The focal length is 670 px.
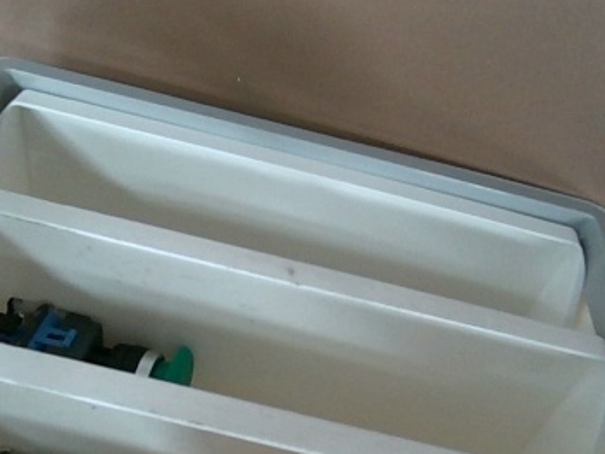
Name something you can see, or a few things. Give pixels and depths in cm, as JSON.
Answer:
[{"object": "green-capped push-button", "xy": [92, 347], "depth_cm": 25.8}]

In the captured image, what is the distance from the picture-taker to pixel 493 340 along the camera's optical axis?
0.767 feet

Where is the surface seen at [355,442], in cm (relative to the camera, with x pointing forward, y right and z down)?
(18.4, 1.5, 6.1)

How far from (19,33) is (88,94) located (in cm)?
4.3

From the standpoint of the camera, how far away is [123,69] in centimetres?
30.3

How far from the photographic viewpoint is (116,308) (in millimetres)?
261

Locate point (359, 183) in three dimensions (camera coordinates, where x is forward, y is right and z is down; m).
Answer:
(0.288, 0.024, -0.018)

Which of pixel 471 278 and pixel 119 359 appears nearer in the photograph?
pixel 119 359

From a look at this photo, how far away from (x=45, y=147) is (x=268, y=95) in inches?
3.90

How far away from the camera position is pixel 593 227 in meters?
0.288

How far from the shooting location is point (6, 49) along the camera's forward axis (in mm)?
306

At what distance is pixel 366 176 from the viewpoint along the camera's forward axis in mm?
291

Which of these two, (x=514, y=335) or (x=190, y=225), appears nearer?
(x=514, y=335)

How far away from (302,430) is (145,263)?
91mm

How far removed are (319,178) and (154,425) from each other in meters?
0.139

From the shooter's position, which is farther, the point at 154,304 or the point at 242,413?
the point at 154,304

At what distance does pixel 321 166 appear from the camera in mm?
291

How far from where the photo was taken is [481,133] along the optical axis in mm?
291
